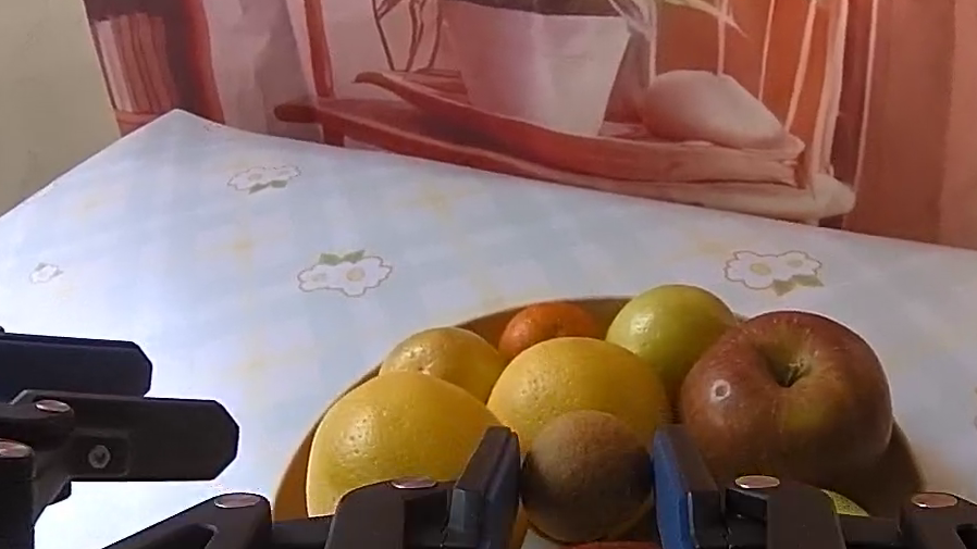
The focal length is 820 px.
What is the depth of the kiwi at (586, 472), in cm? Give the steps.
Real size ~ 2.3 cm
Endpoints: (584, 409), (589, 541)
Size in the image = sqrt((589 - 584)**2 + (541 - 409)**2) = 132 px
Depth = focal length * real size / size in the image = 820 * 2.3 / 132 = 14.3 cm
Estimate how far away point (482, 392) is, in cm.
24.7
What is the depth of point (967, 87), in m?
0.432
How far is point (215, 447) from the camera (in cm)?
16.5
